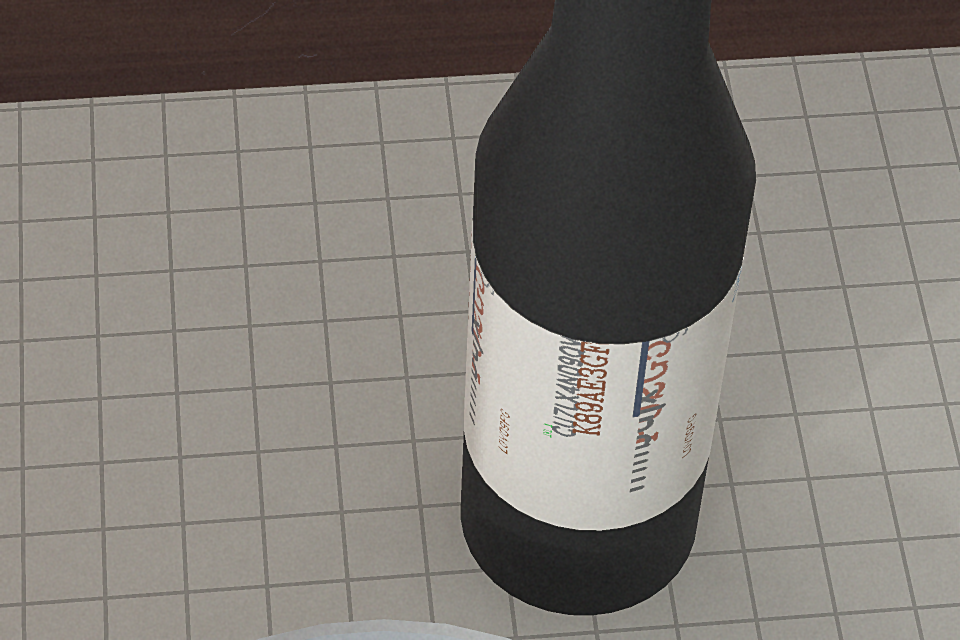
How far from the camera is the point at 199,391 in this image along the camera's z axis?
28.66 inches

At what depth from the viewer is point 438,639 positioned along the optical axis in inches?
25.02

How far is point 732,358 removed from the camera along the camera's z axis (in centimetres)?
73.9

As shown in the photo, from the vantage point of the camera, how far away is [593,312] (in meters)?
0.59

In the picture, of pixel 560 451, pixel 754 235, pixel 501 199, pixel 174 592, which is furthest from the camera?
pixel 754 235

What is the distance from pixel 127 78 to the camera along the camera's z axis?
114.6 cm

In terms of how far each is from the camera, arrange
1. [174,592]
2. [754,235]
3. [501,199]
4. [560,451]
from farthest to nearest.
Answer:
[754,235], [174,592], [560,451], [501,199]

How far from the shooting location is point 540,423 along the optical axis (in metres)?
0.63

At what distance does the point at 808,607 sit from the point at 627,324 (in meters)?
0.13

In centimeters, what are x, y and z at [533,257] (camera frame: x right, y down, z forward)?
(1.1, -1.3, 58.4)

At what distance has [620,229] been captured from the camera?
573mm

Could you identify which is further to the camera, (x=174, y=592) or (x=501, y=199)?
(x=174, y=592)

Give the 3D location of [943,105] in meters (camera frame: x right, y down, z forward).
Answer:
(0.131, -0.061, 0.793)

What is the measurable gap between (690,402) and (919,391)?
125mm

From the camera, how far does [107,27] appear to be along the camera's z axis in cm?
112.0

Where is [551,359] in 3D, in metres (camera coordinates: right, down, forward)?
(0.015, 0.009, 0.608)

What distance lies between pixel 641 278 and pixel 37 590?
0.20 meters

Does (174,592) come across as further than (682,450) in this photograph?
Yes

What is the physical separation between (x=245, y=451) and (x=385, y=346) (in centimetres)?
4.9

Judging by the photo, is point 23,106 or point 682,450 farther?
point 23,106

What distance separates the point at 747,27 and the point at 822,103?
37.3 centimetres

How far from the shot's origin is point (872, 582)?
0.70m
